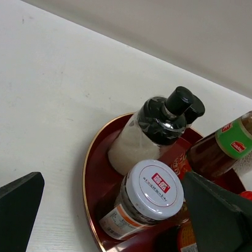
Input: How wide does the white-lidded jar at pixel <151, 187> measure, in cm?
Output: 5.6 centimetres.
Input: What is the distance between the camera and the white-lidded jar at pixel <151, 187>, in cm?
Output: 23.0 centimetres.
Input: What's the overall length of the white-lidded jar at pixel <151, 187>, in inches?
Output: 3.4 inches.
